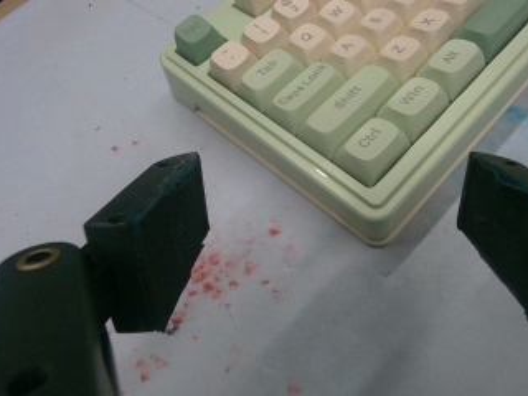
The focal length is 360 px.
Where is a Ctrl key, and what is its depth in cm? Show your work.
Location: (377, 144)
Opposite edges: (350, 172), (396, 127)
Apparent size = √((396 − 350)² + (172 − 127)²) = 64 px
Actual size ≈ 2.2 cm
Depth = focal length × actual size / apparent size = 360 × 2.2 / 64 = 12.4 cm
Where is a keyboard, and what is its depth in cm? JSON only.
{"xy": [357, 89], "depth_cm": 13.4}
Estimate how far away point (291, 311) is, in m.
0.13
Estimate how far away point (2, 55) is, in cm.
27.0
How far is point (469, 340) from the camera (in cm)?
11.3
